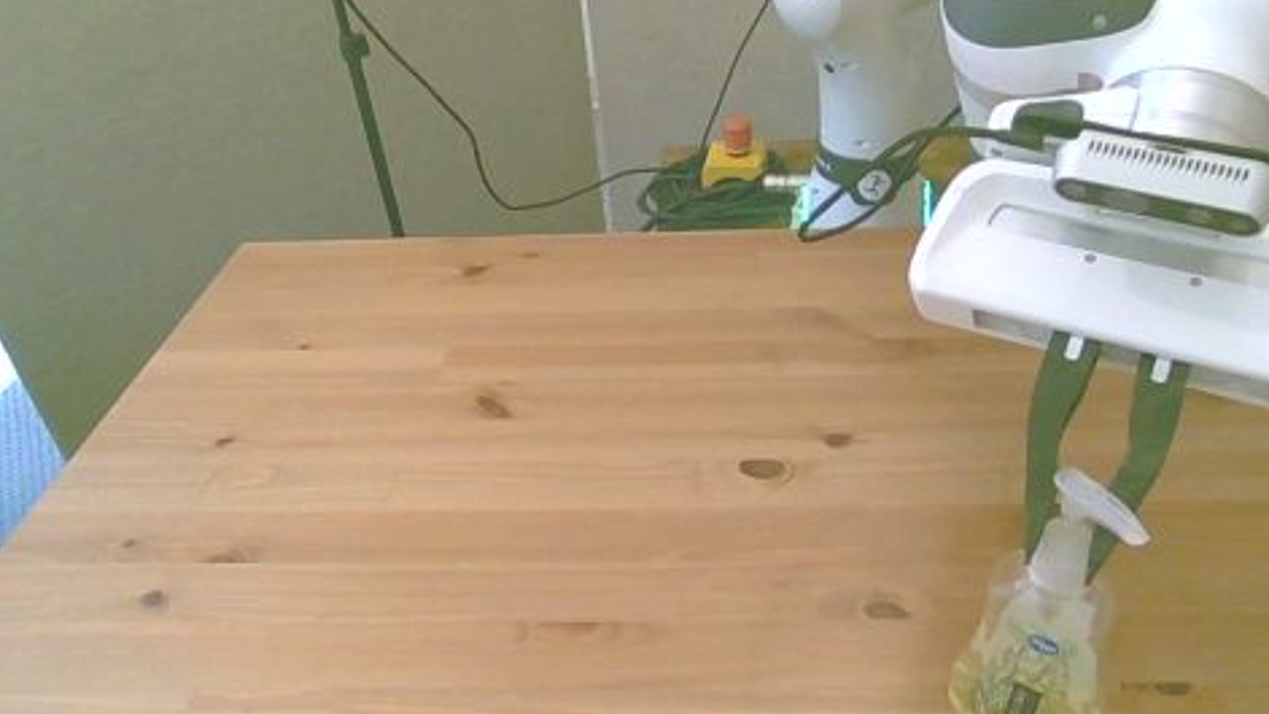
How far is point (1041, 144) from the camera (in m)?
0.492
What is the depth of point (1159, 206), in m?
0.464
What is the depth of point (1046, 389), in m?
0.464
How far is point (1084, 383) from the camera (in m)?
0.460
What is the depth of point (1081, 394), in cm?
45.8
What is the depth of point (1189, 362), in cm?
45.2
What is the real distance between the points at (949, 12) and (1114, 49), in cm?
8.3
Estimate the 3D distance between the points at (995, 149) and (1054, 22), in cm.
6.5
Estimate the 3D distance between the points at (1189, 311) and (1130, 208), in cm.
5.3
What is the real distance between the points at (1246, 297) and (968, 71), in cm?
18.2
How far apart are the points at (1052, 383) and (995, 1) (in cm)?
18.6
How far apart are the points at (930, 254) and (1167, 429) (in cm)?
12.9
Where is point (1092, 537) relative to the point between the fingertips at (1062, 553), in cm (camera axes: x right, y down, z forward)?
0.8, -0.9, -1.1
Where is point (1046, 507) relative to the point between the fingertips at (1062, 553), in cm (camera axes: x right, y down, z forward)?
-0.7, -1.9, -0.1
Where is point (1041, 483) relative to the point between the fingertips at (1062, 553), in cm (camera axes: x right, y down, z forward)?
-0.8, -2.9, 0.4
